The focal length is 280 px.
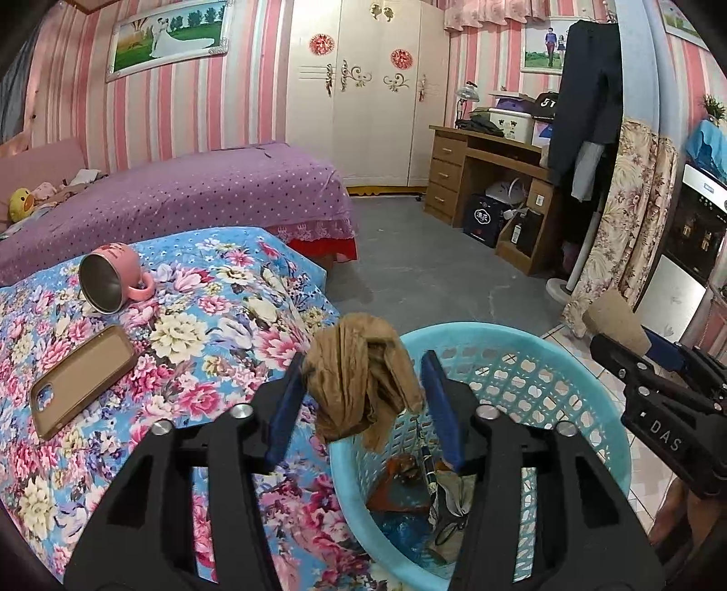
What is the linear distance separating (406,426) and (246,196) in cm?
87.4

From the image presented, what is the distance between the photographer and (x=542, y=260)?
142.2cm

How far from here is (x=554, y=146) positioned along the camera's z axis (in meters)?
0.973

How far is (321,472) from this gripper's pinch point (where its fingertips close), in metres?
0.082

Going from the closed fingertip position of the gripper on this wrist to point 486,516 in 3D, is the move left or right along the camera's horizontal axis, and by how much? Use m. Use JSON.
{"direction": "right", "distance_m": 0.025}

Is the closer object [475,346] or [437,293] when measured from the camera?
[475,346]

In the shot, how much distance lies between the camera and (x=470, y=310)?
114.0 centimetres

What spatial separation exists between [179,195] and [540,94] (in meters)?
2.205

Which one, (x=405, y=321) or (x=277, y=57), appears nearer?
(x=405, y=321)

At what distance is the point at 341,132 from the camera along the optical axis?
2.143m

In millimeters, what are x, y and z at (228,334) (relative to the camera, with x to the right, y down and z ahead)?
(-117, 39, 223)

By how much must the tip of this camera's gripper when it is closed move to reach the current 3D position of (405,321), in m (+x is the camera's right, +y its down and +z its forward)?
(0.161, 0.086, 0.929)

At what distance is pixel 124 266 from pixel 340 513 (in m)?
0.320

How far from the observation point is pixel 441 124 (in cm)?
242.5

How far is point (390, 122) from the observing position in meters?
2.245

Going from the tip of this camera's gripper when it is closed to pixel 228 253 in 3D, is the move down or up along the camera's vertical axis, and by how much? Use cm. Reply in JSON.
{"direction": "up", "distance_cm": 8.2}

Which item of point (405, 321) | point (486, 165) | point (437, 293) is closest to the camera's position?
point (405, 321)

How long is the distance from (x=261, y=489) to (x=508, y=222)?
1836 millimetres

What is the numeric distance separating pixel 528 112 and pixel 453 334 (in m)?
2.011

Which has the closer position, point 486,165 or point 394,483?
point 394,483

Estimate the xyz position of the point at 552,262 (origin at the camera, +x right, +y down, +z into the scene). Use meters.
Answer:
(1.174, -0.167, 1.457)

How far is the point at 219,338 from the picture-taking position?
218 millimetres

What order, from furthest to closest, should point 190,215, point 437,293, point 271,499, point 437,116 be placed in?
point 437,116 > point 437,293 > point 190,215 > point 271,499

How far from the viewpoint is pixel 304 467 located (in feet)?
0.470

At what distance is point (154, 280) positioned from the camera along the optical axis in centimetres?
28.0

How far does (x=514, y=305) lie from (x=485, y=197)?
36.78 inches

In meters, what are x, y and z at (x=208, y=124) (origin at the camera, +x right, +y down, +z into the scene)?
(-1.500, -1.598, 2.082)
